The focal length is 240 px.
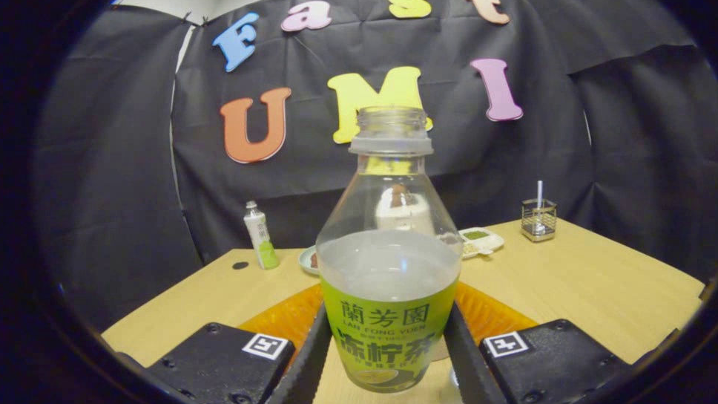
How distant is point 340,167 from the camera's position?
2.534 feet

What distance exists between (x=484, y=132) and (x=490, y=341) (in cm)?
79.8

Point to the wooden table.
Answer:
[598, 291]

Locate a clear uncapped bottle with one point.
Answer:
[389,270]

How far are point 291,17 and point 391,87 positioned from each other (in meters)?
0.663

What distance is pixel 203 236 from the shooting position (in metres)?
0.856

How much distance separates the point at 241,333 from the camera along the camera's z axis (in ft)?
0.253

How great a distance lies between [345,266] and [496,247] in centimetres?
50.4

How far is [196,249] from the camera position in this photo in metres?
0.845

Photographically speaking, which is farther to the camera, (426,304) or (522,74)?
(522,74)

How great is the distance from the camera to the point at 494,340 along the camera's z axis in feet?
0.214

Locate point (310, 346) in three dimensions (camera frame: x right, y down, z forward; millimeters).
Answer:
(-24, 72, 84)

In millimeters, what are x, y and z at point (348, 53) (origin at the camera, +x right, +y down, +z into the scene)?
(-58, -630, 733)

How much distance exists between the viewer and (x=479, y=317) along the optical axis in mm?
92

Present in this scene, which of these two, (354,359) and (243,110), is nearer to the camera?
(354,359)

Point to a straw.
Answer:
[540,191]

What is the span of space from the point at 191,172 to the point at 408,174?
1.016 m

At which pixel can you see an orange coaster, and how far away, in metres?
(279,318), 0.103 metres

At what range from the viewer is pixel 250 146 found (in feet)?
2.635

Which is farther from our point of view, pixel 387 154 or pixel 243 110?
pixel 243 110

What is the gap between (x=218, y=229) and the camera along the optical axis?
851 mm
